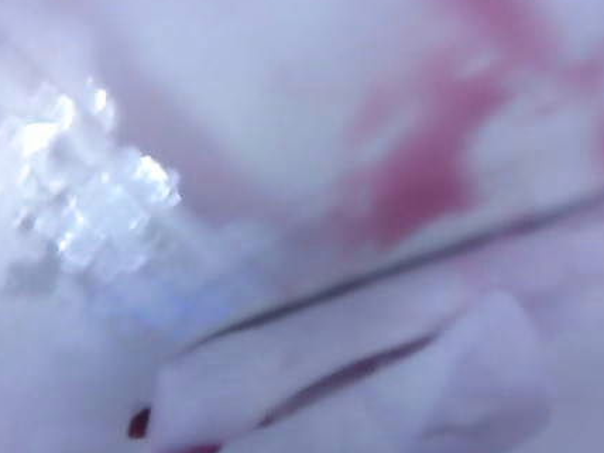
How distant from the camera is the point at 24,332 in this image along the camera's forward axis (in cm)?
10.9

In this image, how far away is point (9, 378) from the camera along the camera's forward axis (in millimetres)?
111

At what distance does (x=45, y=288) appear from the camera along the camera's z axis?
0.11m

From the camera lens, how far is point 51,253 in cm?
10.5

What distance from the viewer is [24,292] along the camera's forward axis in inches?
4.19

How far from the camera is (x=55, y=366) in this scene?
112 millimetres

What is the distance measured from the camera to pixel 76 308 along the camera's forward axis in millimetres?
110
